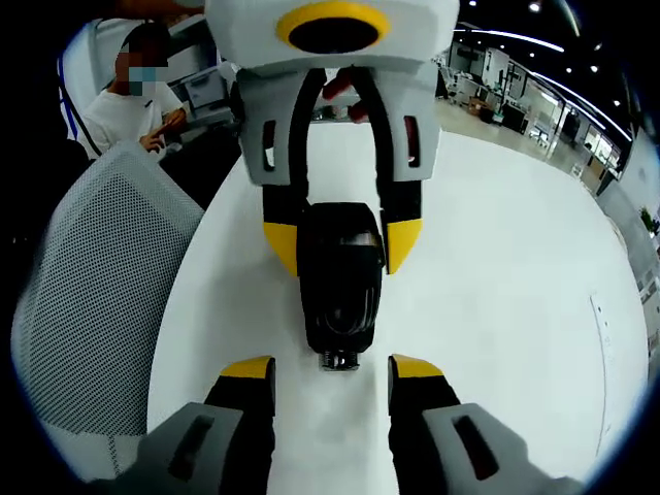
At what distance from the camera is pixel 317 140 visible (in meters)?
0.351

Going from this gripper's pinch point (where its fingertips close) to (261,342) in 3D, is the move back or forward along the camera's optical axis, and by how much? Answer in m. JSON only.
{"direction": "forward", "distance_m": 0.030}

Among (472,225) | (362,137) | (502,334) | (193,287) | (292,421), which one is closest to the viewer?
(292,421)

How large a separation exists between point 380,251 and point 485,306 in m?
0.137

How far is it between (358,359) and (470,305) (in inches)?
4.42

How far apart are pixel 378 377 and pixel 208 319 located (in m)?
0.150

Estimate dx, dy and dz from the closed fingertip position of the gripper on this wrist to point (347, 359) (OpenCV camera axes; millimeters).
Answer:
(6, 9, 12)

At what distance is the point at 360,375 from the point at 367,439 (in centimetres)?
5.1

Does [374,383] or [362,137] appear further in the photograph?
[362,137]

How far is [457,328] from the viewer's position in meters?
0.155

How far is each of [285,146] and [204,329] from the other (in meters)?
0.162

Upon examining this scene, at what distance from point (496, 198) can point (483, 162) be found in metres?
0.125

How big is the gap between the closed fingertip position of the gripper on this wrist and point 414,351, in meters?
0.064

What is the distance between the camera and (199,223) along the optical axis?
0.840ft

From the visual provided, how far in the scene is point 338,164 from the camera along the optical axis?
0.979 feet

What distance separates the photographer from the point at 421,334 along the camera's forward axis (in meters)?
0.155

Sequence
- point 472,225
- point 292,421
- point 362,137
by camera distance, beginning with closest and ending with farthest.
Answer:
point 292,421 < point 472,225 < point 362,137

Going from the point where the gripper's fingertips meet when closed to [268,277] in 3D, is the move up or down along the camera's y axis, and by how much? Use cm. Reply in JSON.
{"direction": "up", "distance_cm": 4.1}

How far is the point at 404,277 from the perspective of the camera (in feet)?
0.610

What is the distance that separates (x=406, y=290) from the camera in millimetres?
179

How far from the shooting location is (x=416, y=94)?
76 millimetres

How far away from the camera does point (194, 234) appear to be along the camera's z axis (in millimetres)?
230

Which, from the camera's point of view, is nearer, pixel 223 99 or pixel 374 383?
pixel 374 383

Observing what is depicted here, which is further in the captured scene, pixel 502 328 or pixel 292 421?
pixel 502 328

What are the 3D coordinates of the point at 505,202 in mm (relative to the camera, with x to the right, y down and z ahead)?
(268, -82, 253)

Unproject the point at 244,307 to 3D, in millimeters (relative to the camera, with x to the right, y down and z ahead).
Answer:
(-76, 45, 173)

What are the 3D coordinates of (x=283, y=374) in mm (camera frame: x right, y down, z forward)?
(-37, 88, 141)
